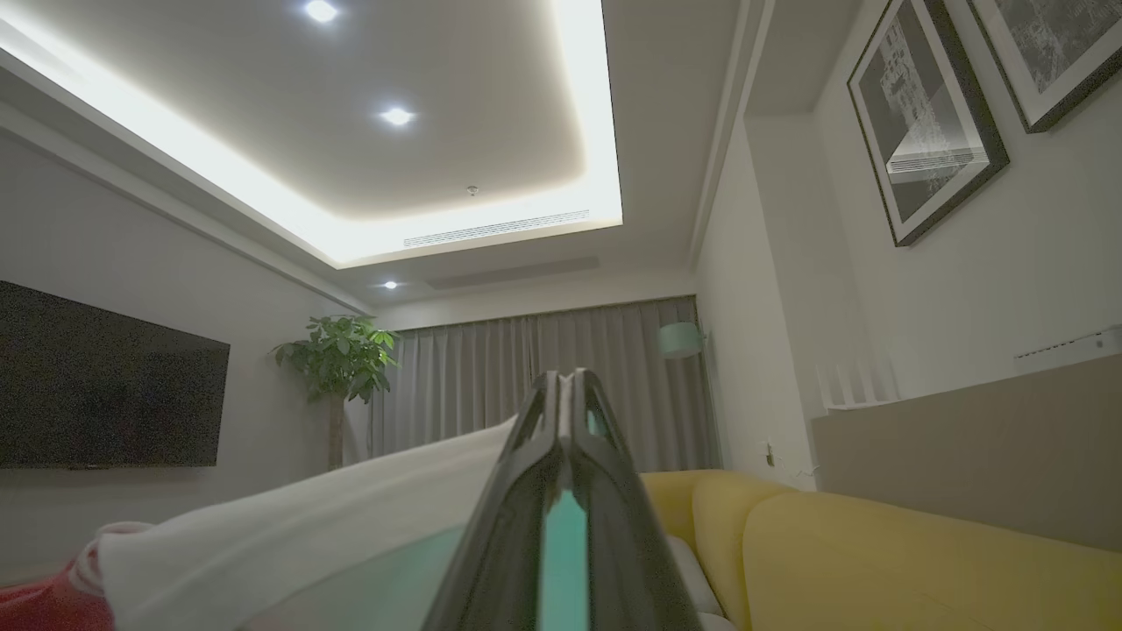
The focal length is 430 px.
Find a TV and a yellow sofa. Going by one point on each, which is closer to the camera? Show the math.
TV: at (104, 386), depth ≈ 186.0 cm
Yellow sofa: at (877, 552), depth ≈ 60.1 cm
Depths: 60.1 < 186.0
Closer to the camera: yellow sofa
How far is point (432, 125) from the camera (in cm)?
215.1
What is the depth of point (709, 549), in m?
1.741
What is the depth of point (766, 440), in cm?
197.1
